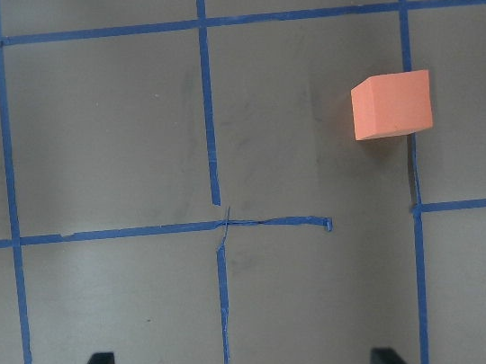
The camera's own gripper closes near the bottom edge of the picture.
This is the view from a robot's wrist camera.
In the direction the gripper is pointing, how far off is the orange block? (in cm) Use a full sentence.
The along-axis distance from the fingertips to the orange block works out to 29.0 cm.
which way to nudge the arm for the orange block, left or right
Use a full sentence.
To grasp the orange block, the jaws have to slide right.
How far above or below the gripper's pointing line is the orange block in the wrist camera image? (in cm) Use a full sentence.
The TCP, moving up or down in the tool frame to center on the orange block, needs to go 13.8 cm up.
